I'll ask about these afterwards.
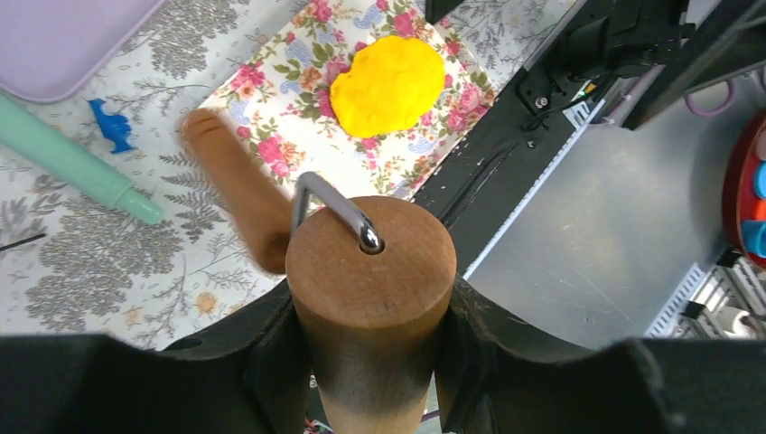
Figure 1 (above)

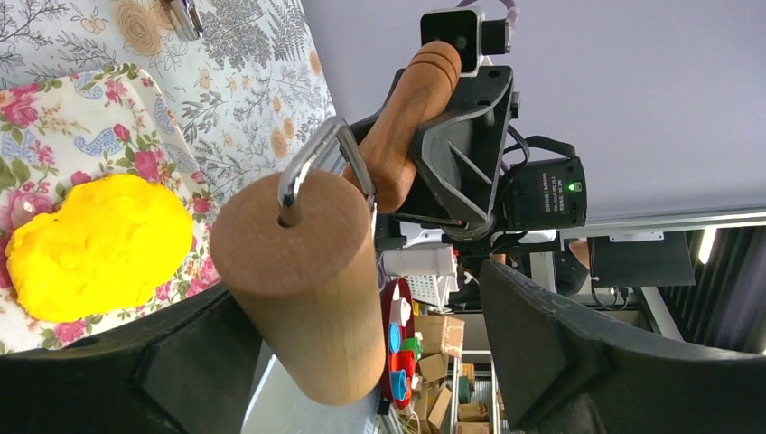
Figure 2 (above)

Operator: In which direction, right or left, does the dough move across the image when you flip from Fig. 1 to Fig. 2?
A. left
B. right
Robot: A. left
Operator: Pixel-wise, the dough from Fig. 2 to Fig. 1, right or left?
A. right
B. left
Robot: A. right
